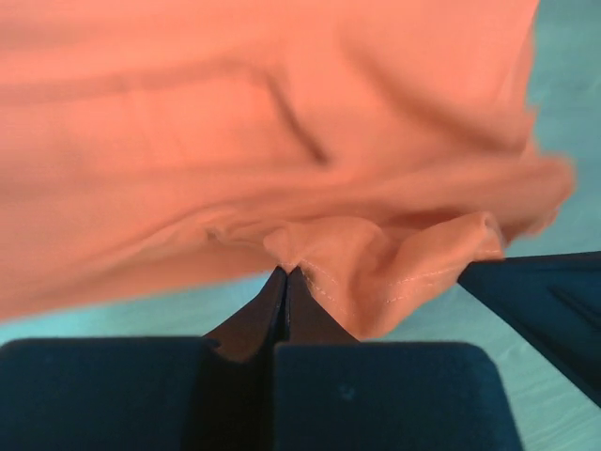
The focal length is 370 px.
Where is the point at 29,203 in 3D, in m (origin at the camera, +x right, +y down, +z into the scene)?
(-0.127, -0.013, 0.168)

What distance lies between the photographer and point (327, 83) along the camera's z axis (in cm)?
20.5

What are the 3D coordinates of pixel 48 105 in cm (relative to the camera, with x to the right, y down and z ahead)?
(-11.6, -5.7, 16.6)

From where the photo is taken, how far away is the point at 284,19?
0.195 m

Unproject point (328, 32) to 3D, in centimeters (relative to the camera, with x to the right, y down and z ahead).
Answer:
(1.4, -11.0, 20.3)

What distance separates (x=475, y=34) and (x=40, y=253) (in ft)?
0.920

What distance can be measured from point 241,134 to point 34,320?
0.472 ft

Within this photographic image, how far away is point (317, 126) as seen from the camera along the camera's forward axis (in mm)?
203

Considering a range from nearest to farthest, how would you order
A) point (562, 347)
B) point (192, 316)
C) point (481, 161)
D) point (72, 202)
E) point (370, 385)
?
point (370, 385), point (562, 347), point (72, 202), point (192, 316), point (481, 161)

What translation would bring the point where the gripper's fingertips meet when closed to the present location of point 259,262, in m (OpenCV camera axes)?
(-0.020, 0.002, 0.066)

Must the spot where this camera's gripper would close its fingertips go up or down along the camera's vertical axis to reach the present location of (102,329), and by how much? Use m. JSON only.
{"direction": "down", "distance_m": 0.038}

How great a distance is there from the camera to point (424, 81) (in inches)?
8.63

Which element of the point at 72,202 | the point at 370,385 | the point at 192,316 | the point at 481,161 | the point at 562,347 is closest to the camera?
the point at 370,385

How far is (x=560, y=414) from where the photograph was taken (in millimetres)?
343

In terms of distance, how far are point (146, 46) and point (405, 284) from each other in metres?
0.167

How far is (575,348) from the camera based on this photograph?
14.7cm

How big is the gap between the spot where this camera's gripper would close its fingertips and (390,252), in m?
0.053

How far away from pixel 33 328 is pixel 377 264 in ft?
0.585

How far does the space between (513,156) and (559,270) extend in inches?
4.86

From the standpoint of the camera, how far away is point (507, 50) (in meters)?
0.241

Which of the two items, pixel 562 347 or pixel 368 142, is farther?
pixel 368 142

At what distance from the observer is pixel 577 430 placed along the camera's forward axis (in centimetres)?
35.6

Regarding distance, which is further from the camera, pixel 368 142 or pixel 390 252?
pixel 368 142

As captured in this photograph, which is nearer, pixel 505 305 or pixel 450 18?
pixel 505 305

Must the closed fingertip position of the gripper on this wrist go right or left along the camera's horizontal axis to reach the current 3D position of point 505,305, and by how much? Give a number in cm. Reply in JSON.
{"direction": "right", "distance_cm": 9.6}

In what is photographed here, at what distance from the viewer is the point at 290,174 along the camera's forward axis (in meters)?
0.204

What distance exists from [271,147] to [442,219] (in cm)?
11.5
